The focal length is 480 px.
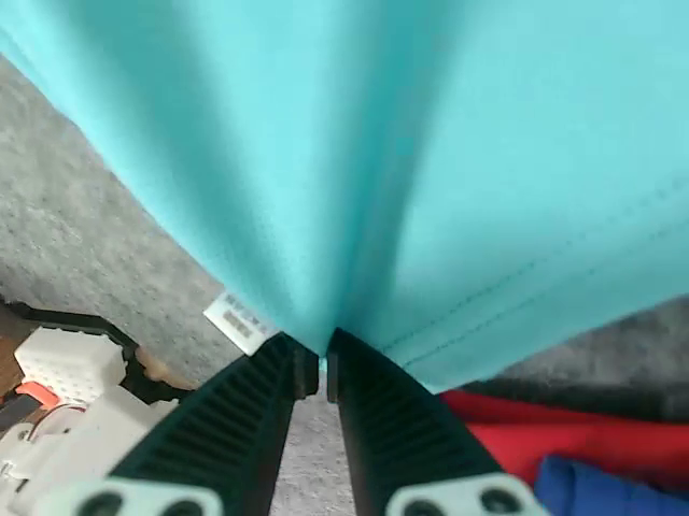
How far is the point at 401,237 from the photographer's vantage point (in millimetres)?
119

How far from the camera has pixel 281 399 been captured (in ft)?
0.350

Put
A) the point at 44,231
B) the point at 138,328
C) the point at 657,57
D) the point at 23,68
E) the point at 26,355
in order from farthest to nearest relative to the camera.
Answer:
the point at 26,355, the point at 138,328, the point at 44,231, the point at 23,68, the point at 657,57

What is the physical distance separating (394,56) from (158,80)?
56 millimetres

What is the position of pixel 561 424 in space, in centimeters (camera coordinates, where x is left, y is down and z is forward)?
(-5.4, 4.3, 12.7)

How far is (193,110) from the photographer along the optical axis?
0.114 meters

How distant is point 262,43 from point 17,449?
24.7cm

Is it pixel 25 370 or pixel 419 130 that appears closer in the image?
pixel 419 130

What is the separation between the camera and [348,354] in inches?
4.71

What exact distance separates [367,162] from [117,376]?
185 millimetres

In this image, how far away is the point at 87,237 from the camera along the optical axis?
175mm

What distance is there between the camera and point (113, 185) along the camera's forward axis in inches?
5.95

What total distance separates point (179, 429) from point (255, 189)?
2.34 inches

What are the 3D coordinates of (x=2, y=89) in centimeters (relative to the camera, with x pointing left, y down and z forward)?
(10.2, -4.9, 13.9)

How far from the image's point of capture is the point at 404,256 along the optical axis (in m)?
0.123

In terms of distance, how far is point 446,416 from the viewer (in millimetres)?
95

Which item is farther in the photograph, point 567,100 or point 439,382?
point 439,382
